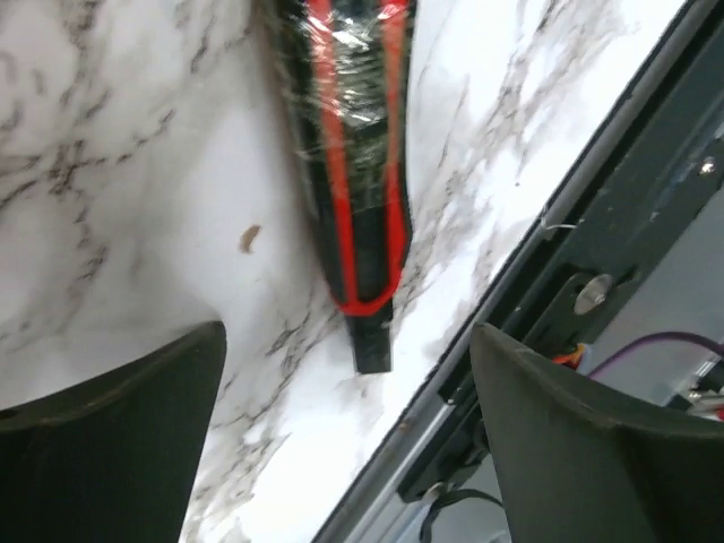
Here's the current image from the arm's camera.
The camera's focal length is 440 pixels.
**Question:** Which is farther out, point column 270, row 334 or point column 460, row 273?
**Answer:** My answer is point column 460, row 273.

**Question:** What's the as-the-crow-flies distance from point column 174, row 94 to point column 84, row 348?
**Answer:** The distance is about 3.2 in.

**Question:** Which is nearer in depth, point column 84, row 348 or point column 625, row 26?
**Answer:** Point column 84, row 348 is the nearer one.

**Question:** Measure the straight-line distance from point column 460, row 273 to point column 622, row 212.
**Answer:** The distance is about 4.5 in.

**Question:** Depth to point column 622, row 212, please.
**Answer:** 9.7 in, roughly.

